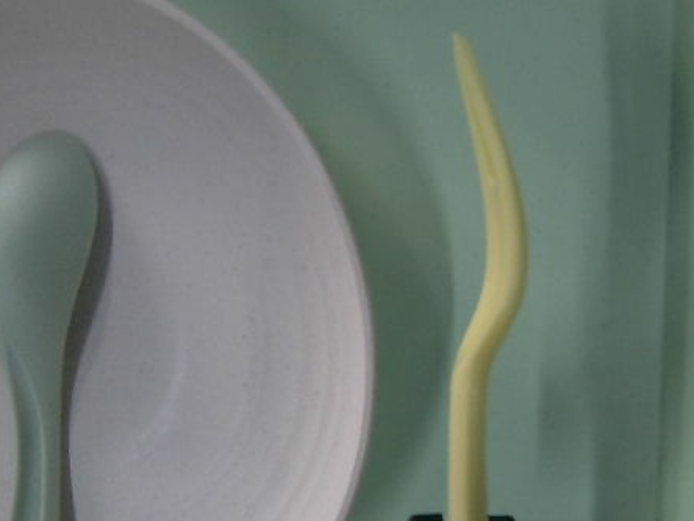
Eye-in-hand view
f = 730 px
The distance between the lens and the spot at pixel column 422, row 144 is 19.1 cm.
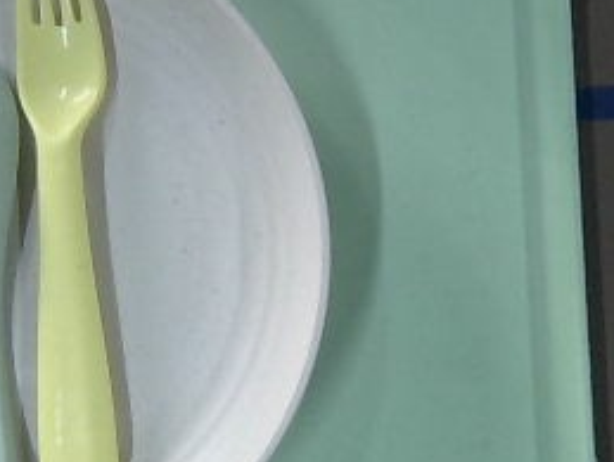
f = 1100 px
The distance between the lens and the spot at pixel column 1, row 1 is 32.0 cm.
